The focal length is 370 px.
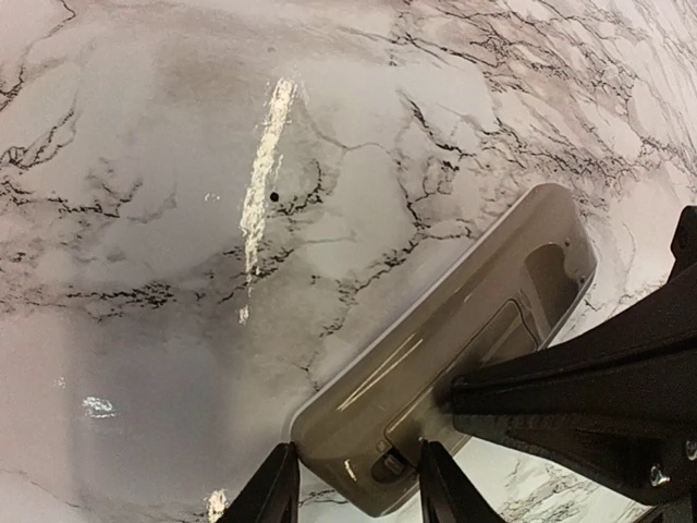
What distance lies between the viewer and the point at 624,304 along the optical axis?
0.563ft

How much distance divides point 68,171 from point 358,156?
0.087 m

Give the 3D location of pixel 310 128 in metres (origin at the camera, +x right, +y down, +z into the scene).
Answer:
(-0.013, -0.042, 0.103)

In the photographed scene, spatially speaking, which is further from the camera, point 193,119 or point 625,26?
point 625,26

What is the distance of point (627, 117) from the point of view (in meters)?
0.172

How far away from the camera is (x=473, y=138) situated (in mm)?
125

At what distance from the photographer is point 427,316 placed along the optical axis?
104 mm

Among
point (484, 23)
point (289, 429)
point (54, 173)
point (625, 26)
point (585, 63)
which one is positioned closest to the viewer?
point (54, 173)

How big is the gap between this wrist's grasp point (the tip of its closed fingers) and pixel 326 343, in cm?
3.6

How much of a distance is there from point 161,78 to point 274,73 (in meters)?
0.034

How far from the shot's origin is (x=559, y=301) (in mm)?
114

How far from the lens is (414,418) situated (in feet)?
0.307

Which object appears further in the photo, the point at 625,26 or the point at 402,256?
the point at 625,26

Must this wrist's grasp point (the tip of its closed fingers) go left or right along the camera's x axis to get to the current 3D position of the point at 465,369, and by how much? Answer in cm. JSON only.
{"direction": "right", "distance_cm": 3.0}

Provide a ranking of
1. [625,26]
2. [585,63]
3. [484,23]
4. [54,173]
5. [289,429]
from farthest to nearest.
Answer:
[625,26] > [585,63] > [484,23] > [289,429] > [54,173]

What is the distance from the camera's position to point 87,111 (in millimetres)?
78

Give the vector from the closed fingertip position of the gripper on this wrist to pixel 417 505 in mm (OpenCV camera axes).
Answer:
(24, 40, 31)

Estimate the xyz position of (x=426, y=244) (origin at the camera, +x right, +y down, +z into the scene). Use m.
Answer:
(0.023, -0.008, 0.119)

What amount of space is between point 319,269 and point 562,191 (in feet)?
0.311

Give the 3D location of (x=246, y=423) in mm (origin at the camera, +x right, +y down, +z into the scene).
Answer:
(-32, 46, 99)

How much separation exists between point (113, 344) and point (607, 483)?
14.3cm

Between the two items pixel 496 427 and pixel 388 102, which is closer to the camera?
pixel 496 427

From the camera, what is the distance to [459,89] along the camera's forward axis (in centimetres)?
12.2

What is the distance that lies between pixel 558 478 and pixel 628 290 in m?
0.114

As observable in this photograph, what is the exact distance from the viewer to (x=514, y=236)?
11.2 cm

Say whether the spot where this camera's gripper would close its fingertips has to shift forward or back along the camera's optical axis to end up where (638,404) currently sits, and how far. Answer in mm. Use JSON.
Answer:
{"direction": "back", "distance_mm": 38}

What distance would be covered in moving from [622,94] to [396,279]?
199 millimetres
